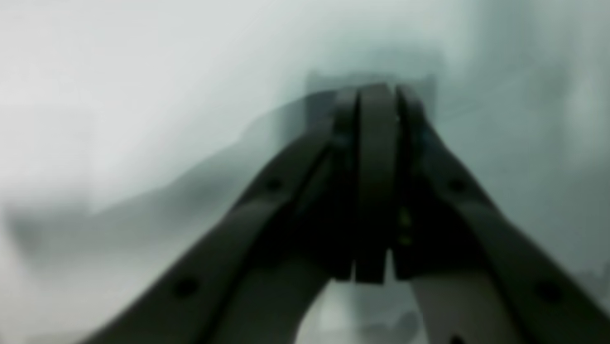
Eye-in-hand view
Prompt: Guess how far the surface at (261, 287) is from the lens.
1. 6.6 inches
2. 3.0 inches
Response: 2

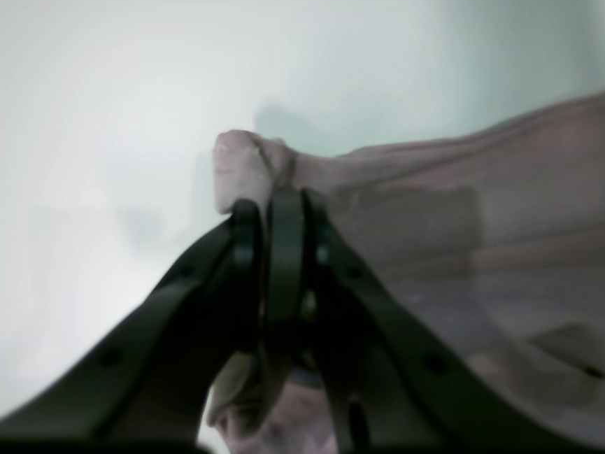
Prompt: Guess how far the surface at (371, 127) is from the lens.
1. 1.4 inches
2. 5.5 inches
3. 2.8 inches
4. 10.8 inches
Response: 2

